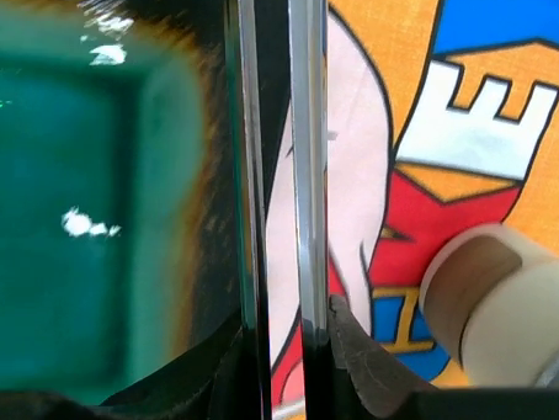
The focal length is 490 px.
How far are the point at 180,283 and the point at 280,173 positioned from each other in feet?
0.181

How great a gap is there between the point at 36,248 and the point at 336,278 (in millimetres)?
116

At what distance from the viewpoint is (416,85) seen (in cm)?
18.4

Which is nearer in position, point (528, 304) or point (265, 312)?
point (265, 312)

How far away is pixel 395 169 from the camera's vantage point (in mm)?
197

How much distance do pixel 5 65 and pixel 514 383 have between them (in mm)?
194

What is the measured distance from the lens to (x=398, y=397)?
70mm

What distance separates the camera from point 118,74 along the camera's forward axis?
149 mm

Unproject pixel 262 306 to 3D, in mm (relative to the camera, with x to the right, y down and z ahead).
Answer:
(-5, 28, 141)

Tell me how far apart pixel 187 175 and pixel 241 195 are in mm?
19

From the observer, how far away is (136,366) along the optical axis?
7.52 inches

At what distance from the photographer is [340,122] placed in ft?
0.592

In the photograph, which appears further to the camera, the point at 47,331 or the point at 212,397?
the point at 47,331

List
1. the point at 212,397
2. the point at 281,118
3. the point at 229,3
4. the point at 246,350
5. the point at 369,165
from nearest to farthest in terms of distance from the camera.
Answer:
the point at 212,397 < the point at 246,350 < the point at 229,3 < the point at 281,118 < the point at 369,165

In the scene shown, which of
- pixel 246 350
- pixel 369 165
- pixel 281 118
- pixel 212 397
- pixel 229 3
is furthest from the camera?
pixel 369 165

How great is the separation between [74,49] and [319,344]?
10.6 cm

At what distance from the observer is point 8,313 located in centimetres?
17.0

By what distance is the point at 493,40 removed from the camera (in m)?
0.186

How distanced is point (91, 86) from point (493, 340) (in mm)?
167

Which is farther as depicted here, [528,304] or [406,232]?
[406,232]

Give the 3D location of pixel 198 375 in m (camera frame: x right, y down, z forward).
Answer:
(-0.014, 0.029, 0.085)

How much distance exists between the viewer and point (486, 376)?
0.186m

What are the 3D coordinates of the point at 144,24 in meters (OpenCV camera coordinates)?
(-0.038, -0.052, 0.143)
